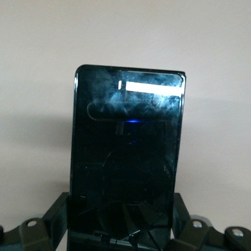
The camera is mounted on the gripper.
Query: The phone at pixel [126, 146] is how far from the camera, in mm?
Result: 131 mm
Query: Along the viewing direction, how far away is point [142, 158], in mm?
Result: 131 mm
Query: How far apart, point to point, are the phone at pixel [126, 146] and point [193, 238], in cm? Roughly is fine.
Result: 6 cm
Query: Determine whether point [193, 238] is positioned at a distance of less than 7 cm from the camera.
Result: nope
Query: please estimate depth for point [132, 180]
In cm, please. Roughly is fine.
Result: 13 cm
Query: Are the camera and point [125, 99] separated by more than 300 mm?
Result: nope
